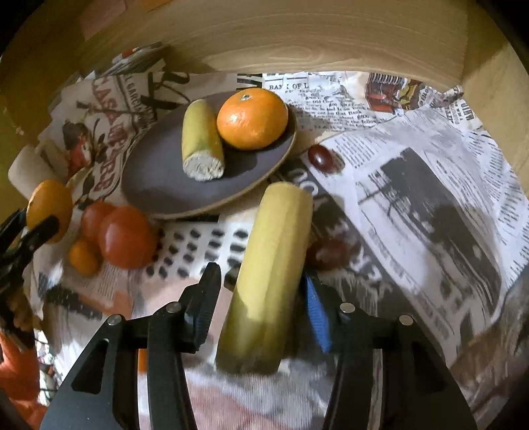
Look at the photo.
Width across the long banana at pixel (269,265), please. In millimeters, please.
32mm.
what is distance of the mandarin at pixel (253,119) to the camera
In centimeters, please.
14.8cm.
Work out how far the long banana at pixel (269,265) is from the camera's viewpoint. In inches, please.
3.8in.
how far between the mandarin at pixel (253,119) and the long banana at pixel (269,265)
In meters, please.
0.113m.
